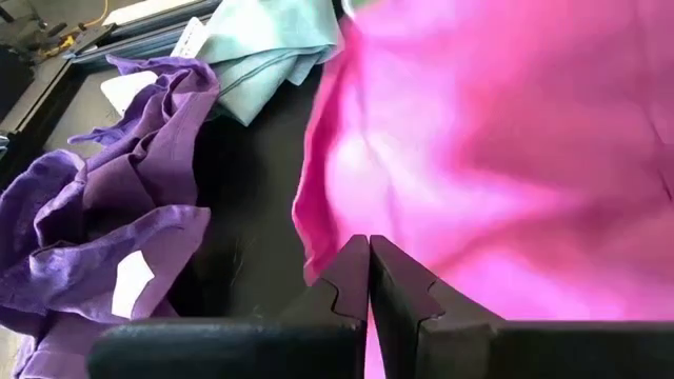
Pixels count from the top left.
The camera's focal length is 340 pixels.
Operator: How far away from the viewer does the point at [42, 255] sit?
A: 18 centimeters
B: 12 centimeters
C: 25 centimeters
D: 36 centimeters
Robot: A
Operator: When you look at this photo, can you tell me which of the two, the point at [154, 106] or the point at [506, 310], is positioned farther away from the camera that took it?
A: the point at [506, 310]
B: the point at [154, 106]
Robot: B
Operator: Along the viewing direction, how far away is the point at [365, 294]?
A: 12 centimeters
B: 22 centimeters
C: 40 centimeters
D: 7 centimeters
Robot: D
Operator: How far does the point at [134, 147] lie from the point of view of this shot?
A: 13 centimeters
B: 76 centimeters
C: 23 centimeters
D: 42 centimeters
Robot: C
Operator: I'd like to know the distance between the point at [259, 121] and the point at [192, 24].
A: 6 centimeters
B: 32 centimeters
C: 10 centimeters
D: 18 centimeters
Robot: C
Operator: Report the depth value at the point at [259, 121].
A: 29 centimeters
B: 48 centimeters
Robot: A
Operator: How far from the camera would you say the point at [192, 24] is?
A: 18 centimeters
B: 8 centimeters
C: 29 centimeters
D: 12 centimeters
Robot: C
